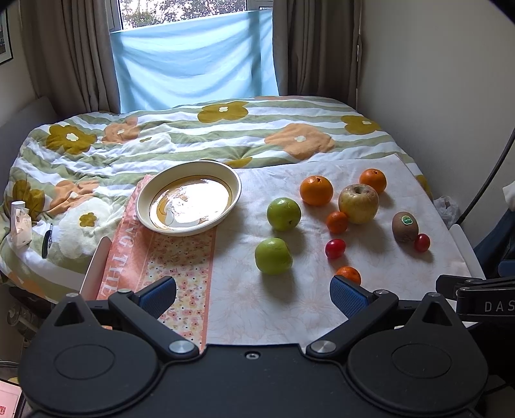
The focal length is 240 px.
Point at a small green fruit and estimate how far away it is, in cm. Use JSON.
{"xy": [283, 212], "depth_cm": 36.3}
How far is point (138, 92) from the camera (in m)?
1.378
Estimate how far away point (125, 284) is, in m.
0.321
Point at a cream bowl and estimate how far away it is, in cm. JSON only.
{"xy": [215, 170], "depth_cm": 47.7}
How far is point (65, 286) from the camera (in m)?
0.594
